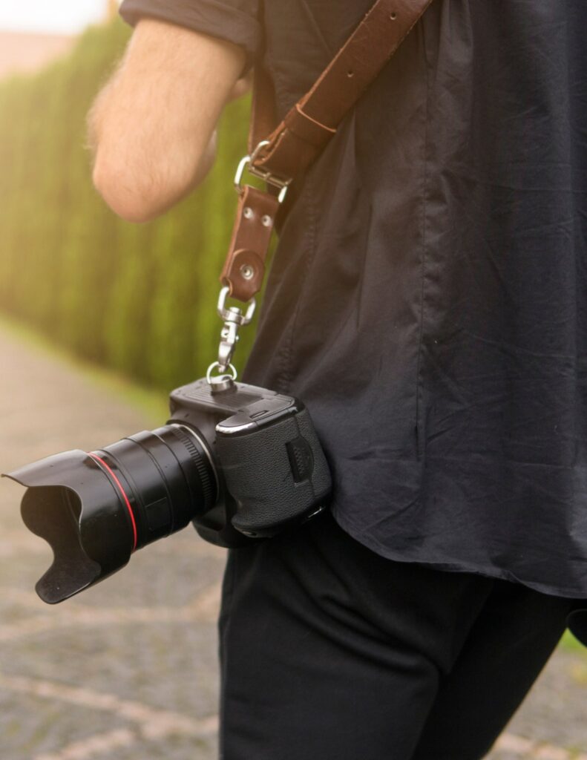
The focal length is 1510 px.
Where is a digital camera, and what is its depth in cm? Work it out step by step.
Position in the image: (176, 482)
Edge pixels: (33, 531), (315, 435)
Size in the image = √((315 - 33)² + (531 - 435)²) = 298 px
Actual size ≈ 22.8 cm
Distance = focal length · actual size / size in the image = 1510 · 22.8 / 298 = 115.5 cm
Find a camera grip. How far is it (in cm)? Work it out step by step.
Position in the image: (275, 474)
Edge pixels: (248, 535), (304, 409)
Size in the image = √((304 - 248)² + (535 - 409)²) = 138 px
Actual size ≈ 10.4 cm
Distance = focal length · actual size / size in the image = 1510 · 10.4 / 138 = 113.8 cm
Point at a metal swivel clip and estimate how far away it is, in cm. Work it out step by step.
Position in the image: (229, 333)
Edge pixels: (209, 382), (229, 289)
Size in the image = √((229 - 209)² + (382 - 289)²) = 95 px
Actual size ≈ 7.7 cm
Distance = focal length · actual size / size in the image = 1510 · 7.7 / 95 = 122.4 cm
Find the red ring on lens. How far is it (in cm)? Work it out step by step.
Position in the image: (122, 492)
Edge pixels: (93, 451), (136, 547)
Size in the image = √((136 - 93)² + (547 - 451)²) = 105 px
Actual size ≈ 8.0 cm
Distance = focal length · actual size / size in the image = 1510 · 8.0 / 105 = 115.0 cm
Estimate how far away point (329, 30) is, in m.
1.143
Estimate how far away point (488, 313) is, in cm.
112.3
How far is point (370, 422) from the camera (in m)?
1.122
